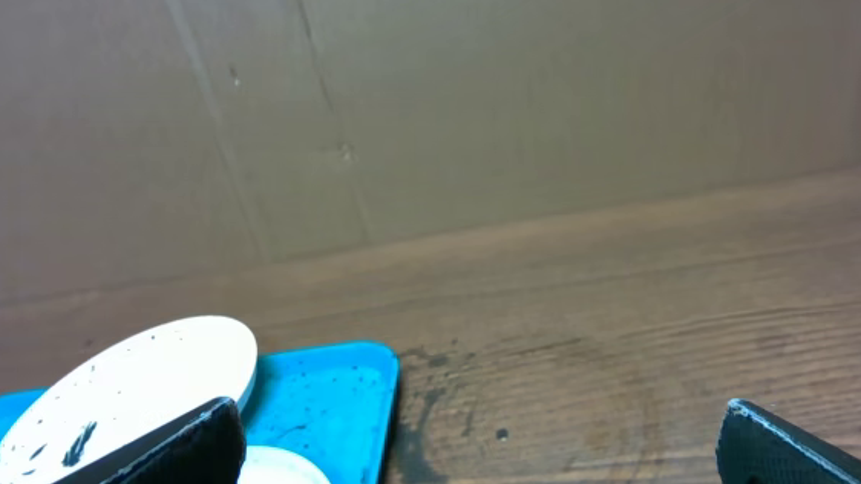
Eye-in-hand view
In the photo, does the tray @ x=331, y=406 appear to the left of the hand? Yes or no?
Yes.
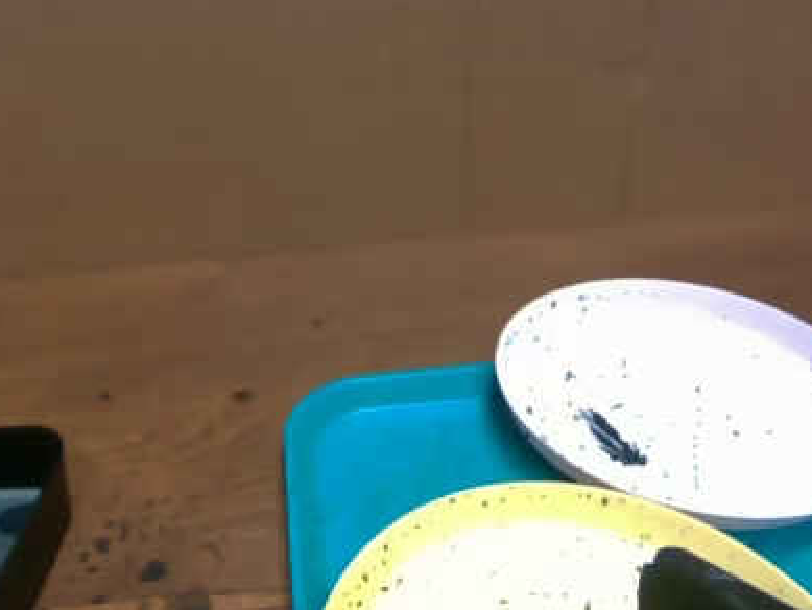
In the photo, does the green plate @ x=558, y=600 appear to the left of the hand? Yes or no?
No.
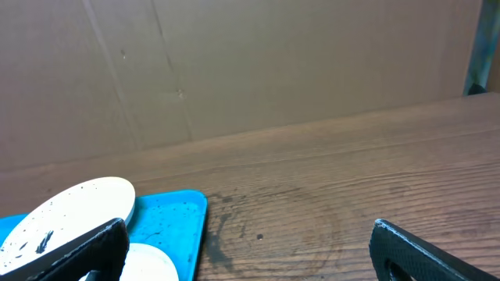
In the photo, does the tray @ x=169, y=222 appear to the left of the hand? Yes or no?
Yes.
